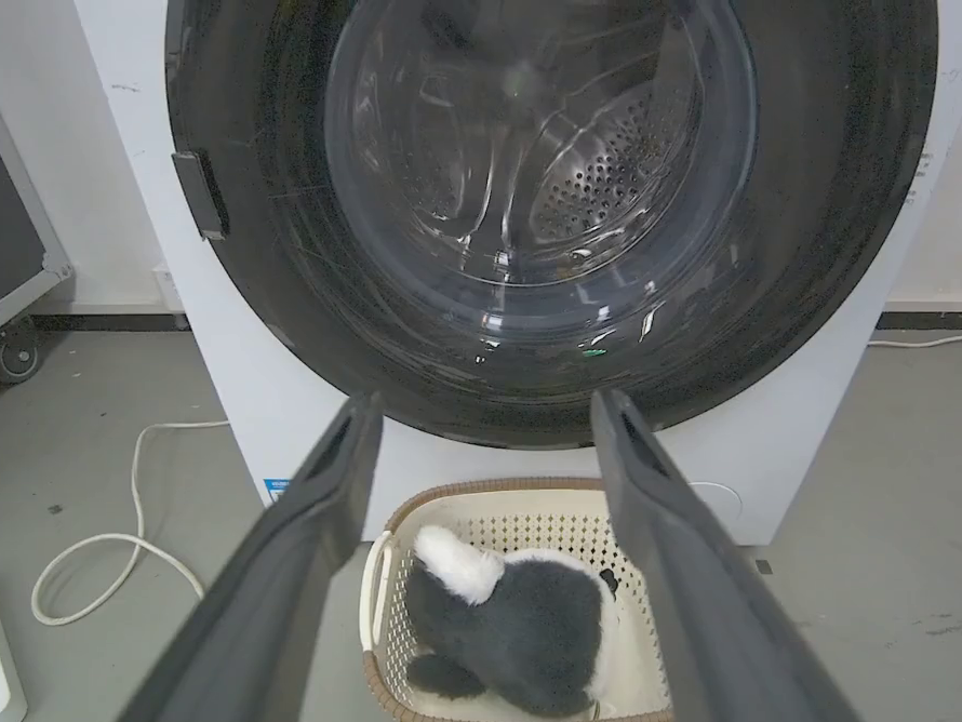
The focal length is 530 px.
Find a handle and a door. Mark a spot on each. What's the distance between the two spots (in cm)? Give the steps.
Handle: at (199, 195), depth ~ 35.5 cm
Door: at (819, 217), depth ~ 35.4 cm
Offset across the image ~ 42.4 cm
Depth offset = 35.5 - 35.4 = 0.1 cm
Total distance = sqrt(offset across the image**2 + depth offset**2) = sqrt(42.4**2 + 0.1**2) = 42.4 cm
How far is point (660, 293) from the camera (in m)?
0.436
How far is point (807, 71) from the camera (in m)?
0.313
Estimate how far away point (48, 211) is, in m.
0.979
